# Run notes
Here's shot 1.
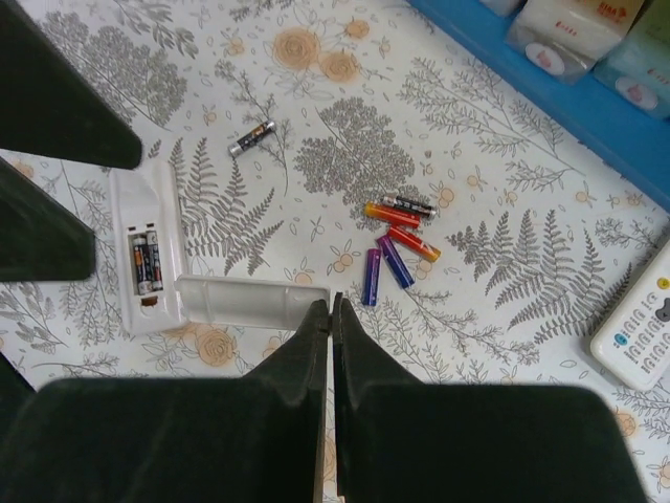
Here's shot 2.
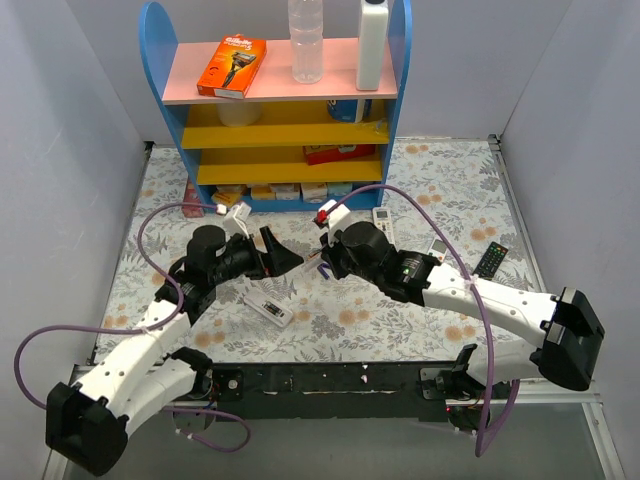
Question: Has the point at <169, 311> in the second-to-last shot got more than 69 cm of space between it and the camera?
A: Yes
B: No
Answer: B

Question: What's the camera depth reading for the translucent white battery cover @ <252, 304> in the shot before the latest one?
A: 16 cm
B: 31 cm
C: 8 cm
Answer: A

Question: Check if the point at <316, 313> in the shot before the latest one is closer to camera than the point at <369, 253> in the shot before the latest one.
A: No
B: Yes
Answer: B

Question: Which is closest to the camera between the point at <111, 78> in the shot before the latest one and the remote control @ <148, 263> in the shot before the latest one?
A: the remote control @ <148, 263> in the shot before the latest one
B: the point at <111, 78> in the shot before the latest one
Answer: A

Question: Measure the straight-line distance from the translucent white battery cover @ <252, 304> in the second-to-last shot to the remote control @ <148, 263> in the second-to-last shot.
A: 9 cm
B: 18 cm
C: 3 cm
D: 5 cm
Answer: B

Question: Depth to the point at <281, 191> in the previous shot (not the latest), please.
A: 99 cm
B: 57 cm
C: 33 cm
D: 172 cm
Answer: C

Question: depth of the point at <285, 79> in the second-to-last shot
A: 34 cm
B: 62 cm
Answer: A

